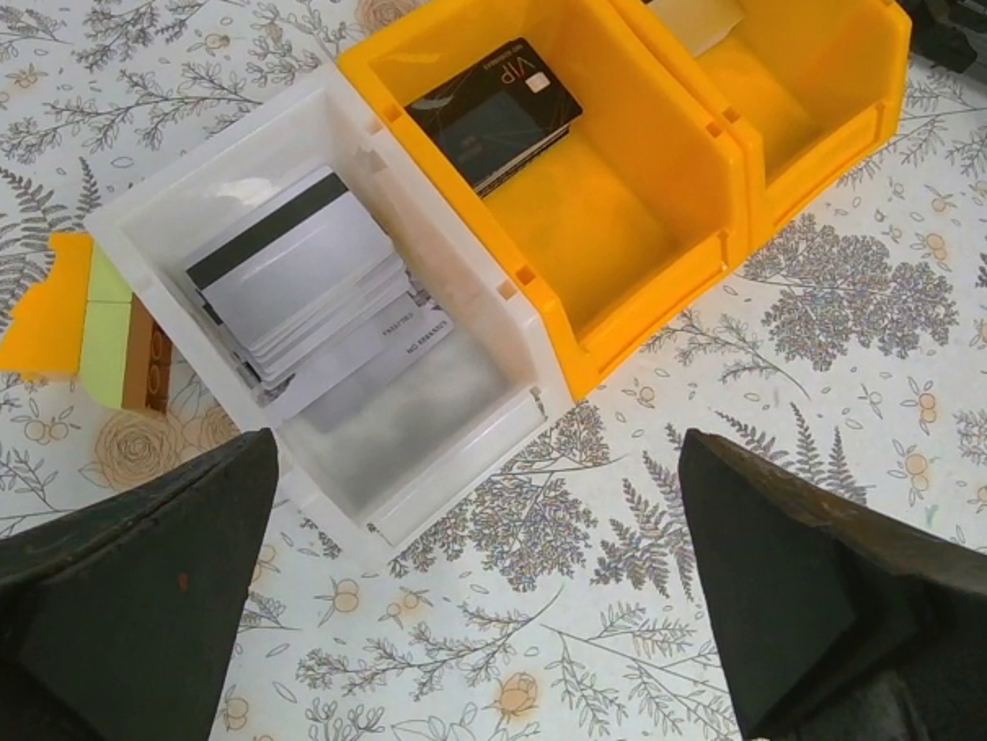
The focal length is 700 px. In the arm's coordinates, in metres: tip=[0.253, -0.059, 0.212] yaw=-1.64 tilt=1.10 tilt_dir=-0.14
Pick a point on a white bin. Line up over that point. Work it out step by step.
White bin: pixel (376, 475)
Going straight down, the gripper lands at: (437, 485)
Error right in the picture ≈ -0.027 m
Error up in the picture ≈ 0.006 m
Picture right, in the arm's axes = (cos(yaw), sin(yaw)) = (cos(-1.64), sin(-1.64)) = (-0.069, -0.998)
Picture up, in the arm's axes = (-sin(yaw), cos(yaw)) = (0.998, -0.069)
Move = error right * picture right + error up * picture up = -0.027 * (-0.069, -0.998) + 0.006 * (0.998, -0.069) = (0.008, 0.027) m
Goal = tip + move = (0.253, -0.059) + (0.008, 0.027) = (0.261, -0.032) m
Length of the move = sqrt(0.008^2 + 0.027^2) = 0.028 m
Lined up before the move (within 0.02 m)? 0.028 >= 0.02, so no
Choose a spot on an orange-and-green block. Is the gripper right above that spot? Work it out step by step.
Orange-and-green block: pixel (84, 333)
Going straight down, the gripper lands at: (437, 485)
Error right in the picture ≈ -0.156 m
Error up in the picture ≈ 0.063 m
Picture right, in the arm's axes = (cos(yaw), sin(yaw)) = (cos(-1.64), sin(-1.64)) = (-0.069, -0.998)
Picture up, in the arm's axes = (-sin(yaw), cos(yaw)) = (0.998, -0.069)
Move = error right * picture right + error up * picture up = -0.156 * (-0.069, -0.998) + 0.063 * (0.998, -0.069) = (0.074, 0.151) m
Goal = tip + move = (0.253, -0.059) + (0.074, 0.151) = (0.327, 0.092) m
Length of the move = sqrt(0.074^2 + 0.151^2) = 0.168 m
Lined up (within 0.02 m)? 0.168 >= 0.02, so no
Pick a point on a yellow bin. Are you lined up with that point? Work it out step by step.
Yellow bin: pixel (612, 227)
Going straight down, the gripper lands at: (437, 485)
Error right in the picture ≈ 0.093 m
Error up in the picture ≈ 0.139 m
Picture right, in the arm's axes = (cos(yaw), sin(yaw)) = (cos(-1.64), sin(-1.64)) = (-0.069, -0.998)
Picture up, in the arm's axes = (-sin(yaw), cos(yaw)) = (0.998, -0.069)
Move = error right * picture right + error up * picture up = 0.093 * (-0.069, -0.998) + 0.139 * (0.998, -0.069) = (0.132, -0.102) m
Goal = tip + move = (0.253, -0.059) + (0.132, -0.102) = (0.385, -0.161) m
Length of the move = sqrt(0.132^2 + (-0.102)^2) = 0.167 m
Lined up (within 0.02 m)? 0.167 >= 0.02, so no
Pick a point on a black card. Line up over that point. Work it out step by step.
Black card: pixel (496, 113)
Going straight down, the gripper lands at: (437, 485)
Error right in the picture ≈ 0.027 m
Error up in the picture ≈ 0.189 m
Picture right, in the arm's axes = (cos(yaw), sin(yaw)) = (cos(-1.64), sin(-1.64)) = (-0.069, -0.998)
Picture up, in the arm's axes = (-sin(yaw), cos(yaw)) = (0.998, -0.069)
Move = error right * picture right + error up * picture up = 0.027 * (-0.069, -0.998) + 0.189 * (0.998, -0.069) = (0.187, -0.040) m
Goal = tip + move = (0.253, -0.059) + (0.187, -0.040) = (0.440, -0.099) m
Length of the move = sqrt(0.187^2 + (-0.040)^2) = 0.191 m
Lined up before the move (within 0.02 m)? 0.191 >= 0.02, so no
